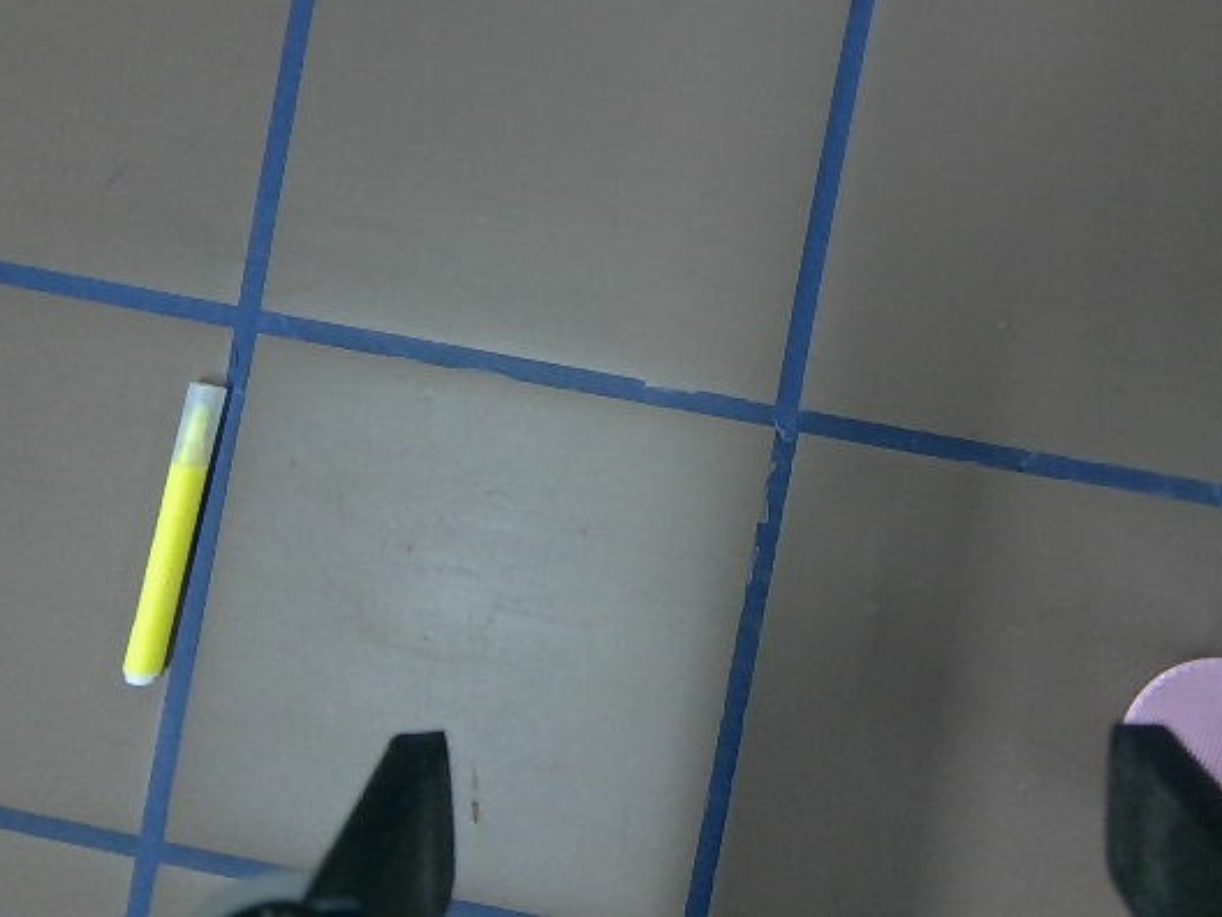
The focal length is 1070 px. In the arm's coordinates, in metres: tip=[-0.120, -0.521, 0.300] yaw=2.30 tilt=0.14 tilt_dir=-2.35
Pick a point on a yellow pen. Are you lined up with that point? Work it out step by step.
Yellow pen: at (174, 536)
Where the gripper would land: (731, 518)
Error right in the picture: about -0.239 m
Error up in the picture: about -0.003 m
Picture right, in the arm's axes = (cos(yaw), sin(yaw)) = (cos(2.30), sin(2.30)) = (-0.666, 0.746)
Picture up, in the arm's axes = (-sin(yaw), cos(yaw)) = (-0.746, -0.666)
Move = error right * picture right + error up * picture up = -0.239 * (-0.666, 0.746) + (-0.003) * (-0.746, -0.666) = (0.161, -0.176) m
Target = tip + move = (-0.120, -0.521) + (0.161, -0.176) = (0.041, -0.697) m
Length of the move = sqrt(0.161^2 + (-0.176)^2) = 0.239 m
Lined up (within 0.02 m)? 0.239 >= 0.02, so no
